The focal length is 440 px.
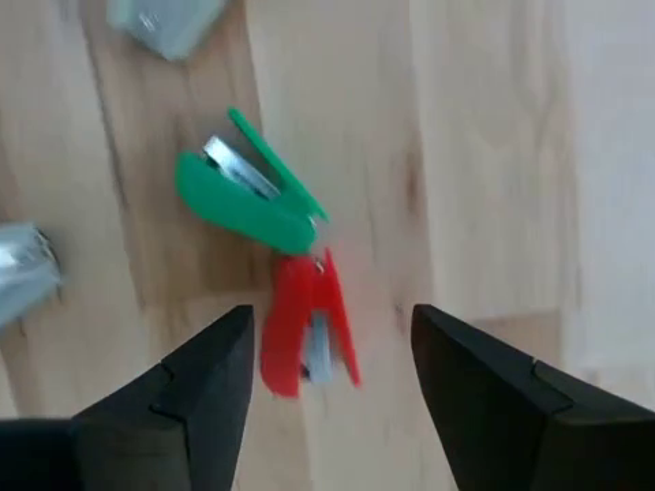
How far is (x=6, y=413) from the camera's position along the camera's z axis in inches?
5.13

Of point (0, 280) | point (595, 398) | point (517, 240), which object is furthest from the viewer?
point (517, 240)

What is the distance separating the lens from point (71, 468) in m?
0.034

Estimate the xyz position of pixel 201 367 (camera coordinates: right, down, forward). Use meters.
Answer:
(-0.021, 0.020, 0.071)

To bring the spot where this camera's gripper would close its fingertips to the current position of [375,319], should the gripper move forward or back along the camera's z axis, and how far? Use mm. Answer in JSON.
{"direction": "forward", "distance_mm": 26}

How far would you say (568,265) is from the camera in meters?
0.137

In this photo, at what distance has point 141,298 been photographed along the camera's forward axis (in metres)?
0.128

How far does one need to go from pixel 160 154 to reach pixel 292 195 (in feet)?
0.137

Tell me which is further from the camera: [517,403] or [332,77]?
[332,77]

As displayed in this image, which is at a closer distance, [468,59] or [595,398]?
[595,398]

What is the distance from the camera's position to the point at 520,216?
0.134 meters

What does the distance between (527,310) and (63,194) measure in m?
0.142

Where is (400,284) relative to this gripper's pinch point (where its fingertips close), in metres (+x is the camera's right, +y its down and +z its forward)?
(0.018, -0.007, 0.025)

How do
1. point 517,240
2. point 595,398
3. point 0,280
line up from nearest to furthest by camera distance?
point 595,398
point 0,280
point 517,240

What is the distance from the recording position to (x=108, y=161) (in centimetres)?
12.2

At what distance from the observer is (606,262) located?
0.454 feet

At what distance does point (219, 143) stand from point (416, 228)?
6.1 centimetres

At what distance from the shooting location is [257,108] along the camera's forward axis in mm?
123

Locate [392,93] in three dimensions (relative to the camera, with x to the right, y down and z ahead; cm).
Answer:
(1.8, -4.3, 12.5)

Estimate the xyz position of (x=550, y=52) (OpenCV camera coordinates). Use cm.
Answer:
(6.2, -5.4, 12.7)

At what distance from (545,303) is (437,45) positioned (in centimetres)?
8.3

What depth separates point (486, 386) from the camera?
74 millimetres

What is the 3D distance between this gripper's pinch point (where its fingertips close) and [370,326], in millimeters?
28

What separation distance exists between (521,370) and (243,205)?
70 millimetres

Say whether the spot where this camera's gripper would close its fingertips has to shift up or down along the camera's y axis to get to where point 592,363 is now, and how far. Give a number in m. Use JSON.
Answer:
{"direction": "down", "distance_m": 0.019}

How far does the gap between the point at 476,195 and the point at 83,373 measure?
0.130 m

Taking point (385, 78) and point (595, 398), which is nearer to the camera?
point (595, 398)
